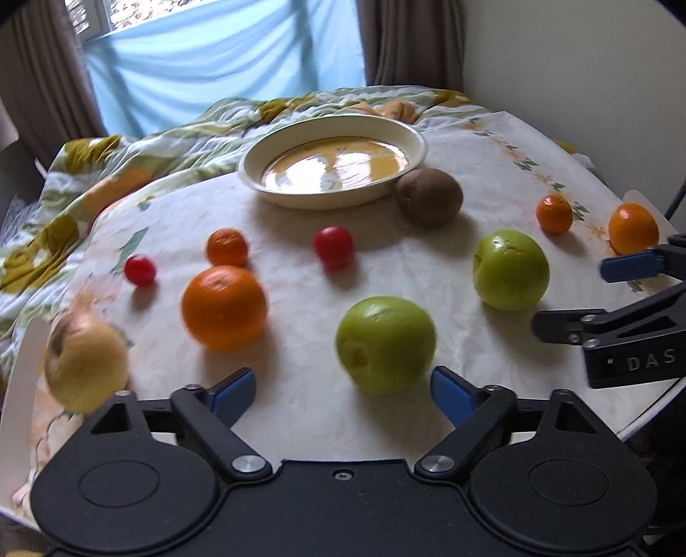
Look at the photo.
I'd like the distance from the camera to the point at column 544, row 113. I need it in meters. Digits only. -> 0.740
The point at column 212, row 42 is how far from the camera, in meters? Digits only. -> 0.965
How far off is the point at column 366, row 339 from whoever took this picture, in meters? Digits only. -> 0.146
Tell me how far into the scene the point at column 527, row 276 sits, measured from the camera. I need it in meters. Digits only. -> 0.166
